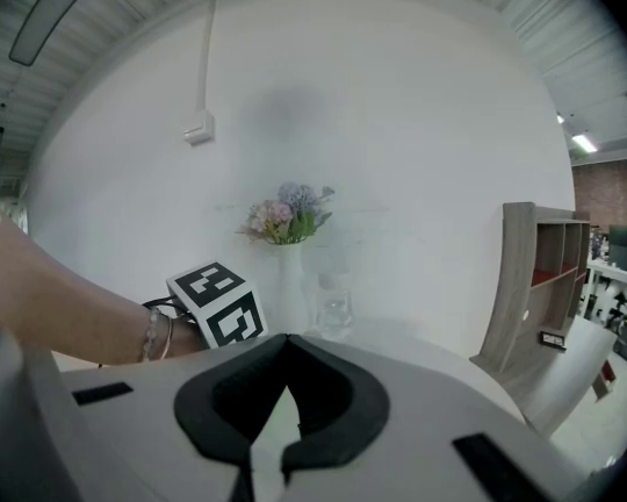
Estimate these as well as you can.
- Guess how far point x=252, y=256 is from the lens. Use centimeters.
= 48.2
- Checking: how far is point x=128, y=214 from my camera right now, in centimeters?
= 45.4
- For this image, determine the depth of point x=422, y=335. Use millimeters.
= 523
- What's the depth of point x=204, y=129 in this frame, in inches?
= 15.2
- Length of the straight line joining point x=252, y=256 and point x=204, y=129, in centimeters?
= 40.4
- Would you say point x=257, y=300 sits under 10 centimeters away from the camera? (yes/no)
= No.
